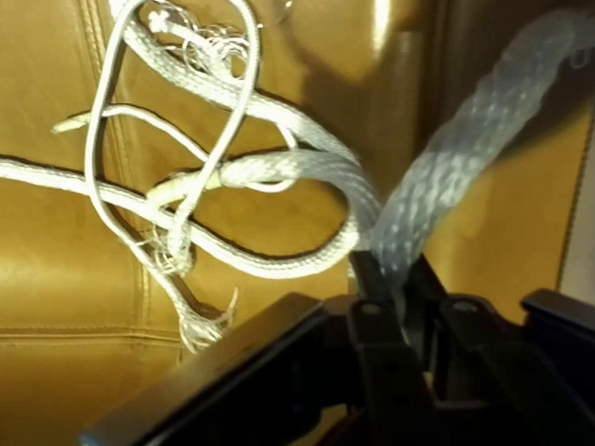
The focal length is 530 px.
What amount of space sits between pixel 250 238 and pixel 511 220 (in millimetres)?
181

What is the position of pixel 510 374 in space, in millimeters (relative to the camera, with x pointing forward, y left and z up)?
(94, -38, -27)

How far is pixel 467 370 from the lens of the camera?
4.26 inches

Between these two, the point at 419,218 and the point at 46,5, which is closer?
the point at 419,218

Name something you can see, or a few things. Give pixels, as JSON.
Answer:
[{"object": "thick grey-white rope", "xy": [455, 154]}]

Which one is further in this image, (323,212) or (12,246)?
(12,246)

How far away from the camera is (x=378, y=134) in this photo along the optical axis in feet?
1.109

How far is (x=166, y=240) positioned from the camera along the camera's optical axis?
0.389 metres

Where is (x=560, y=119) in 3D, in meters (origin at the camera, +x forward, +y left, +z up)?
(0.323, -0.161, 0.063)

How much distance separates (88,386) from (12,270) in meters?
0.111

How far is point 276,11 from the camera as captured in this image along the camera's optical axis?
0.316m

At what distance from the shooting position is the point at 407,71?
320 mm

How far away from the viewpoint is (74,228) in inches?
15.61

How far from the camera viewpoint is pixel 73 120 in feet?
1.182

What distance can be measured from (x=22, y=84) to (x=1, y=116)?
3.0 centimetres

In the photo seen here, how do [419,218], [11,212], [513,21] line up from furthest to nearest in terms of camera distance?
1. [11,212]
2. [513,21]
3. [419,218]

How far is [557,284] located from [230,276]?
0.236m

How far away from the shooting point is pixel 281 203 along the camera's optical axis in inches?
14.43
